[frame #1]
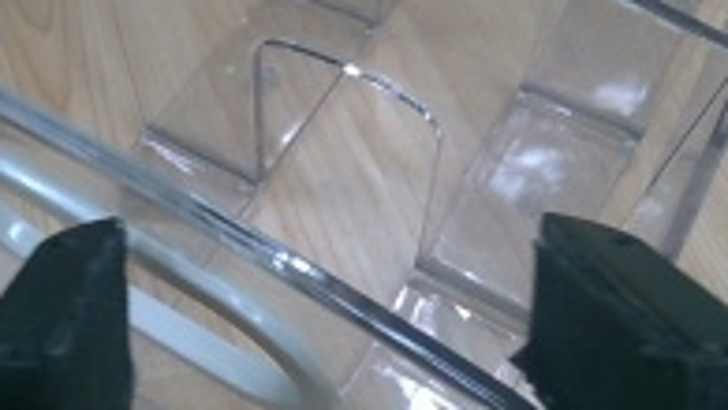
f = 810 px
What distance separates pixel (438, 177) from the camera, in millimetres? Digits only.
269
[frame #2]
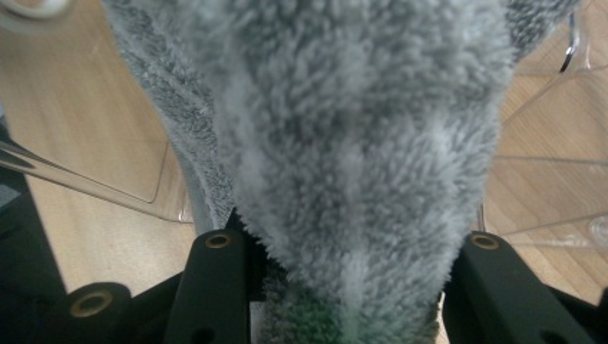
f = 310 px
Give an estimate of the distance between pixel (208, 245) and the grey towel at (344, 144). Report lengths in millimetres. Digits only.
40
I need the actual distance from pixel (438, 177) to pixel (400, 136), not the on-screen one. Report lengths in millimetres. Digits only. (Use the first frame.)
20
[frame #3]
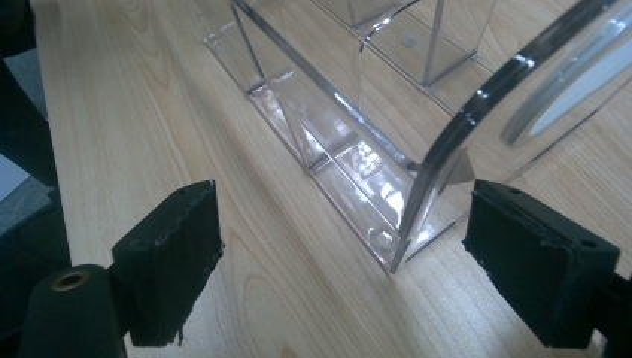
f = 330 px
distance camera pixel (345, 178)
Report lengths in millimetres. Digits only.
199
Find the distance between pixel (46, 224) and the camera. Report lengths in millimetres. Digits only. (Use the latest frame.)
322
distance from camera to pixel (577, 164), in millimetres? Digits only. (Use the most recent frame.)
182
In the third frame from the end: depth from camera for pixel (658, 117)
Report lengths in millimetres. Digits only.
286
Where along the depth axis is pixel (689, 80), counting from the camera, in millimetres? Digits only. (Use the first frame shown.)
295
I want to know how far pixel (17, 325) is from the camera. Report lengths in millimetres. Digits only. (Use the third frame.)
241
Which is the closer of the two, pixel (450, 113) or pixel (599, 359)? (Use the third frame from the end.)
pixel (599, 359)
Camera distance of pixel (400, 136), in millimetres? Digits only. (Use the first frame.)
277
